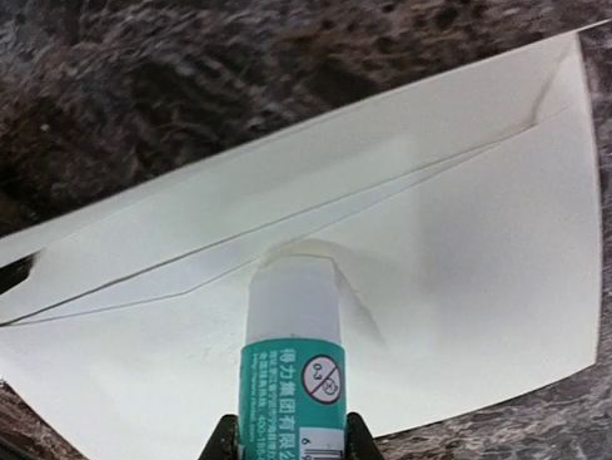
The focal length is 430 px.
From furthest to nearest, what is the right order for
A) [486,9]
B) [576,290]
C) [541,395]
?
[541,395] → [576,290] → [486,9]

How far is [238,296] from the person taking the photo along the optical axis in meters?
0.11

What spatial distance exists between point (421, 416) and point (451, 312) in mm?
49

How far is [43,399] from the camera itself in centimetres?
15.0

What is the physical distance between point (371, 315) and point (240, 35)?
76 mm

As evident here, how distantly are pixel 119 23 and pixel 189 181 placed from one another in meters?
0.04

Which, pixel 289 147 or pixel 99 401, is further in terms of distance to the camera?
pixel 99 401

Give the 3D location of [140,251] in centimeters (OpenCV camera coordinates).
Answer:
(-4.3, 0.6, 10.6)

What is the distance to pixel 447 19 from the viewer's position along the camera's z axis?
2.96 inches

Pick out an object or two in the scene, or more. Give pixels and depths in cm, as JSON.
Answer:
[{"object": "green-and-white glue stick", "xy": [289, 377], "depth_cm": 7.9}]

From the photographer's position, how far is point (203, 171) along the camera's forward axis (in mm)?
94

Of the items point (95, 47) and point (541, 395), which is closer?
point (95, 47)

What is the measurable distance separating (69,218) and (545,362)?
150 mm

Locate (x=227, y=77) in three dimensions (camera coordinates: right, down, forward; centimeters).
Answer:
(-1.6, -3.1, 8.4)

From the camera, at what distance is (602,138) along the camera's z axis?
84 mm

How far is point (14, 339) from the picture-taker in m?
0.13

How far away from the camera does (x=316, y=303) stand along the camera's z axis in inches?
3.56

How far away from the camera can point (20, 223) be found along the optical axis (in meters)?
0.10
